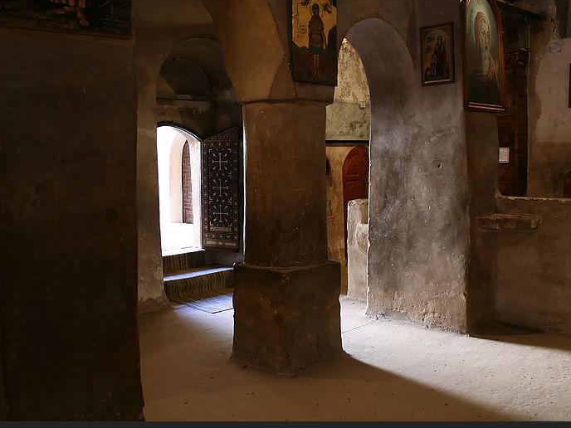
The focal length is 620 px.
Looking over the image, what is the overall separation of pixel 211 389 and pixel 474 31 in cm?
439

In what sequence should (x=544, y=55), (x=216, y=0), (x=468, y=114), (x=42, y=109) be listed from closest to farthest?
(x=42, y=109) < (x=216, y=0) < (x=468, y=114) < (x=544, y=55)

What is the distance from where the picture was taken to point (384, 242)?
6.91 meters

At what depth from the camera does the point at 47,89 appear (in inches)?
118

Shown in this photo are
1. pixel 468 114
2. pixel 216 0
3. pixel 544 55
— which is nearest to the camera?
pixel 216 0

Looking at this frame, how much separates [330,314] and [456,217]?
1816mm

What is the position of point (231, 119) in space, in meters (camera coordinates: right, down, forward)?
(-0.85, -1.50, 9.75)

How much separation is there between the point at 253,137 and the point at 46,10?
251 cm

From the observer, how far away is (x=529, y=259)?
6443 millimetres

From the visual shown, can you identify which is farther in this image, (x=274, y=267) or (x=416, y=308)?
(x=416, y=308)

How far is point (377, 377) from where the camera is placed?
513cm

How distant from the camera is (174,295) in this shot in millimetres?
8421

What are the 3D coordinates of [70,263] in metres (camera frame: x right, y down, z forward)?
(-1.08, 0.25, 3.13)

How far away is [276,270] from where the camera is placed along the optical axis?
5.14 m

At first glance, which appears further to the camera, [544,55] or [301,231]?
[544,55]

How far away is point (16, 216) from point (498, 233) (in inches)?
201

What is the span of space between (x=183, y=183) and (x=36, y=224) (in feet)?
40.1

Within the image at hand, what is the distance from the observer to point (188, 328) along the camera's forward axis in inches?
267

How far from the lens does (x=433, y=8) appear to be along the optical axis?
632 centimetres

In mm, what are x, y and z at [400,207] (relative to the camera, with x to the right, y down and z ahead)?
(1267, -69, 6779)

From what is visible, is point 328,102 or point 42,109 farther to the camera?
point 328,102

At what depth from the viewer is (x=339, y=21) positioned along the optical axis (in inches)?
219

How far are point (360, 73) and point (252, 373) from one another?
264 inches
